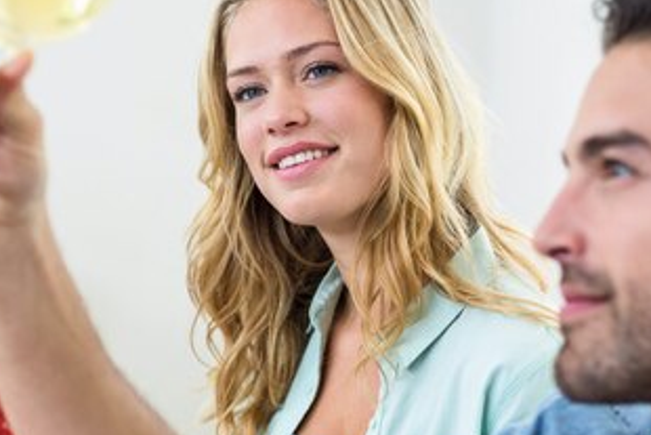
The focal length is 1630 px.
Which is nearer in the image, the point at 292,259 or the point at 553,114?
the point at 292,259

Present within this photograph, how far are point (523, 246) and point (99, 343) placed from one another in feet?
2.86

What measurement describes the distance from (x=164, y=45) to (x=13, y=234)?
92.2 inches

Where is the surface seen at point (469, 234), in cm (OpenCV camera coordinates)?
(17, 2, 193)

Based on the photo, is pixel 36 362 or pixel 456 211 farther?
pixel 456 211

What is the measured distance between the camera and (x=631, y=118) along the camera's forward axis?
1.13m

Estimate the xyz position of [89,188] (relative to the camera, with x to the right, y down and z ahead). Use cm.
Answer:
(-49, -6, 338)

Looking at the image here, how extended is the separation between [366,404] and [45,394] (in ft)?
2.51

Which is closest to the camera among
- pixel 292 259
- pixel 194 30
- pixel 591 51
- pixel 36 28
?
pixel 36 28

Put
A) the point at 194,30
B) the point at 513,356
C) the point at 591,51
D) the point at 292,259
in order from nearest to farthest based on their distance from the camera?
the point at 513,356 < the point at 292,259 < the point at 591,51 < the point at 194,30

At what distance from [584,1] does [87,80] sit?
3.49 feet

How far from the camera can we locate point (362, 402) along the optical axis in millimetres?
1861

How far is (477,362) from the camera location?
5.70 ft

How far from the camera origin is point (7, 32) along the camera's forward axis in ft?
3.41

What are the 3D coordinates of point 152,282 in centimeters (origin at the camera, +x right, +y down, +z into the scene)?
(-36, 14, 343)

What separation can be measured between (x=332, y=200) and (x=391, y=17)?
0.72 feet

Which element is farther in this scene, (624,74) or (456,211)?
(456,211)

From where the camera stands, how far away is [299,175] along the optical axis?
1843 millimetres

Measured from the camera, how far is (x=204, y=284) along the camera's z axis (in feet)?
6.70

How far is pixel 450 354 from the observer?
177cm

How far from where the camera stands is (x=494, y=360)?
67.9 inches

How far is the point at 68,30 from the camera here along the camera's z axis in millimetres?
1064

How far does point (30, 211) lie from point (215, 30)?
93cm
